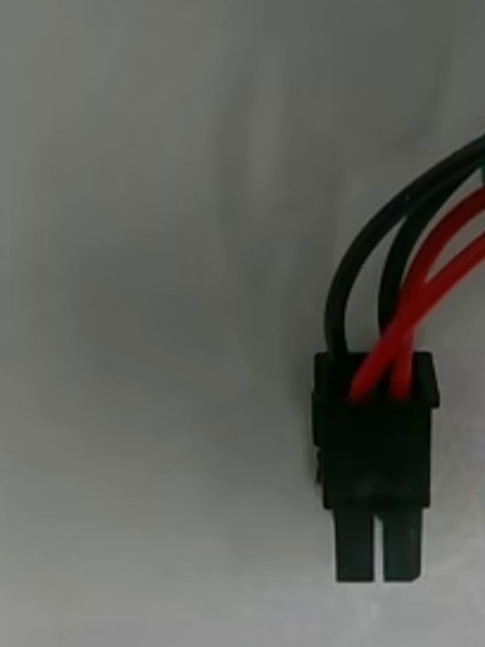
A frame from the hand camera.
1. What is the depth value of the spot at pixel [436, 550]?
About 12 cm.
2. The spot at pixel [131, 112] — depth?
About 11 cm.
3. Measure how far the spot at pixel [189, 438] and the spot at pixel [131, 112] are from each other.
About 4 cm.
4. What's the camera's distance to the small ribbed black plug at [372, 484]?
About 11 cm.
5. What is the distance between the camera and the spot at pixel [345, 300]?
About 11 cm.
